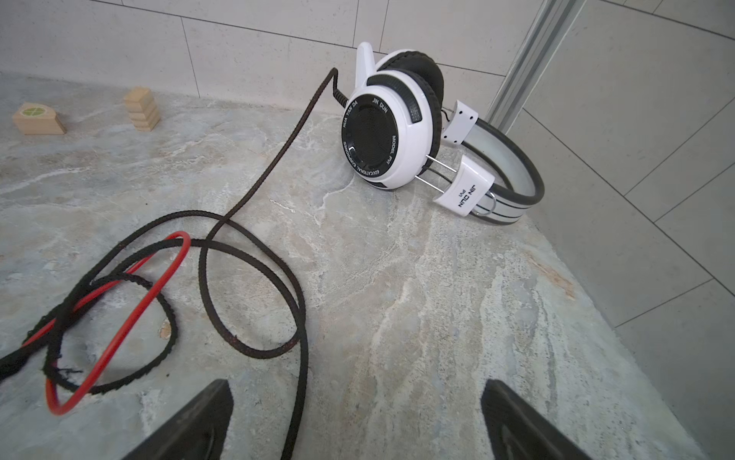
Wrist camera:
Give me the depth of point (x=477, y=443). Answer in m. 0.149 meters
How far back is point (x=517, y=82) relative to point (x=320, y=395), as seen by the camera? Answer in m. 0.236 meters
Need to know the nearer one: point (x=420, y=439) or point (x=503, y=212). point (x=420, y=439)
